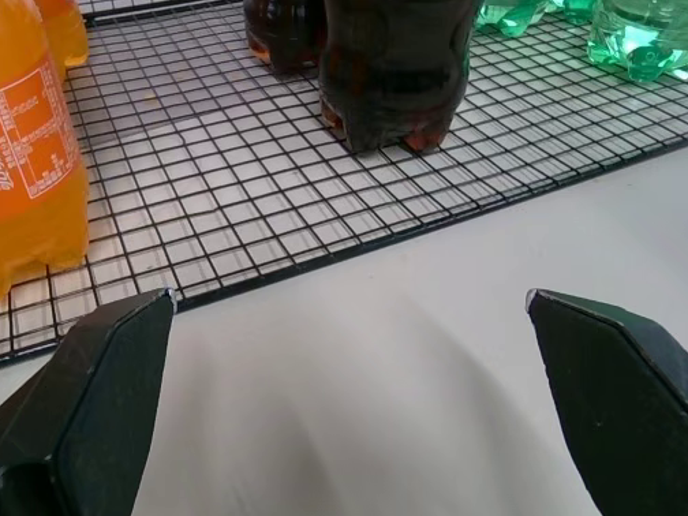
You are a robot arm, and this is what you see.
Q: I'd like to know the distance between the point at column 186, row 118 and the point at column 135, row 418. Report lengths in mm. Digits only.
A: 228
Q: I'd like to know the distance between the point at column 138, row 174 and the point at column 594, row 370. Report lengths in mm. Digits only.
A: 211
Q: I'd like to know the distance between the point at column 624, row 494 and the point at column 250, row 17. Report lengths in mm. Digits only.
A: 285
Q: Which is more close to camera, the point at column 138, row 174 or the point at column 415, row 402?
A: point at column 415, row 402
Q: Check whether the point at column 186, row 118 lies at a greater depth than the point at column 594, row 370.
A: yes
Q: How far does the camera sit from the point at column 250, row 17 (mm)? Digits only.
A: 291
